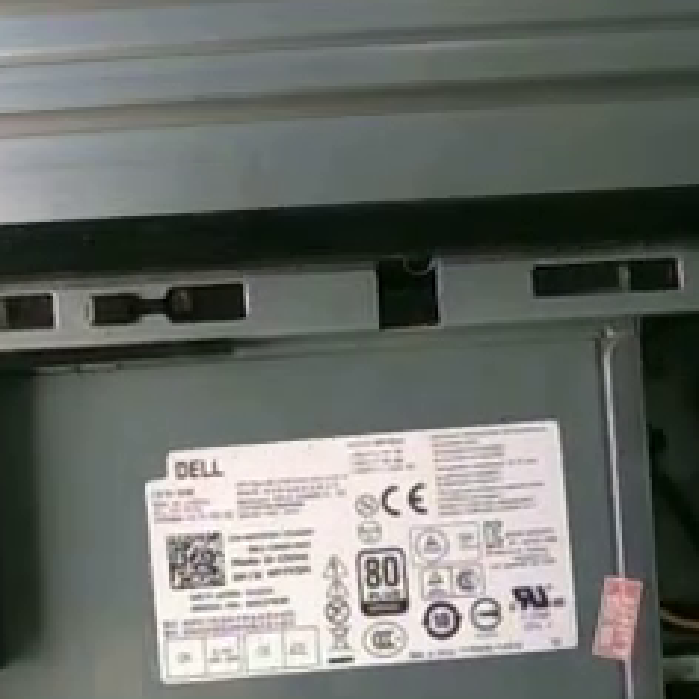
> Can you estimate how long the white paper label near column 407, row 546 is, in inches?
Roughly 3.0 in at its longest.
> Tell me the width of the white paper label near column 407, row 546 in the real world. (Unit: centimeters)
It's about 4.1 cm across.
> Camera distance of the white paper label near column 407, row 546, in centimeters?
Close to 21.7 cm.
